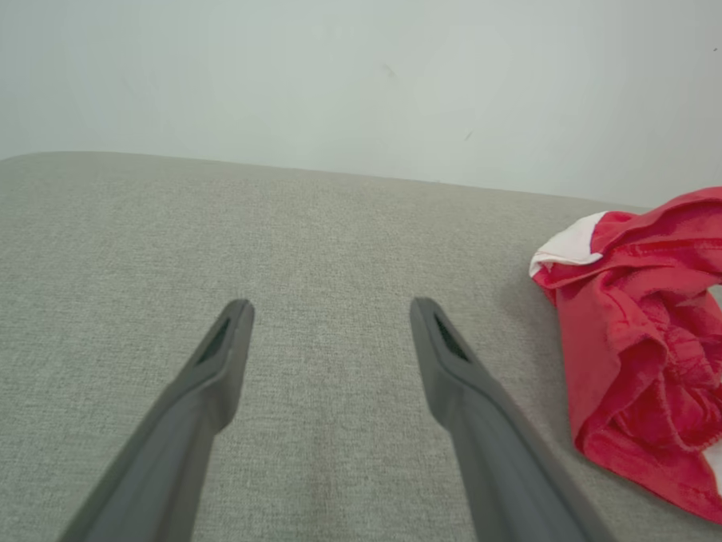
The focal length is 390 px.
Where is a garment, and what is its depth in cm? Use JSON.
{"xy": [675, 384], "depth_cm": 18.3}
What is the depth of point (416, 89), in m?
0.637
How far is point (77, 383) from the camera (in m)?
0.183
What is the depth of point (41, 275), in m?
0.238
